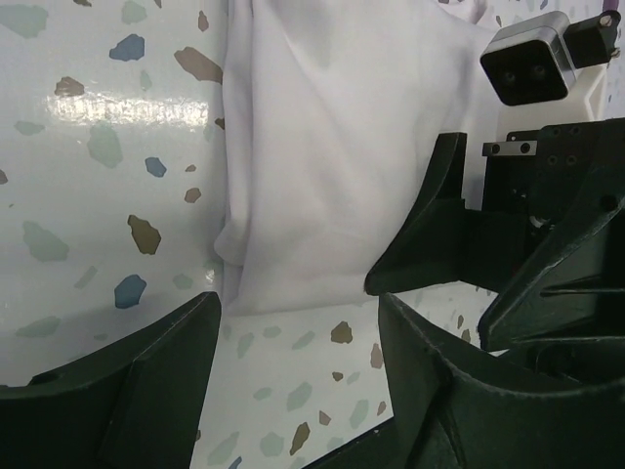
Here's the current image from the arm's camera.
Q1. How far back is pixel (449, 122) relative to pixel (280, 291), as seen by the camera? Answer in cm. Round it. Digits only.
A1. 7

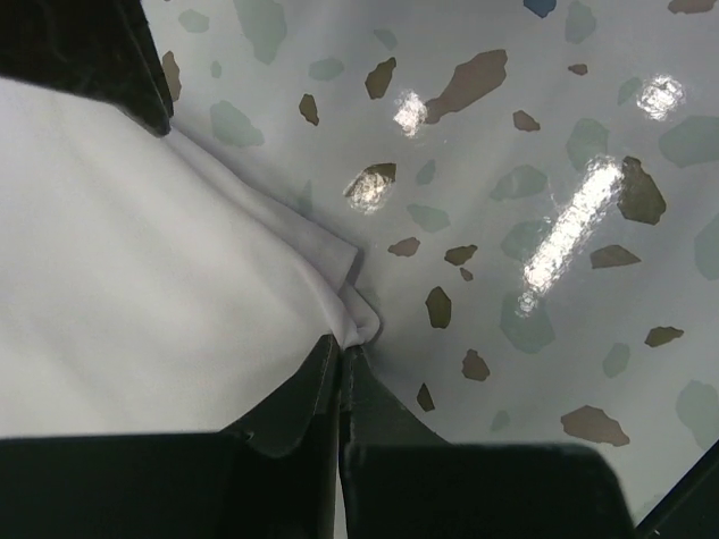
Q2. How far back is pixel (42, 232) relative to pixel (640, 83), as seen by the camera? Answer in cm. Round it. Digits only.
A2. 4

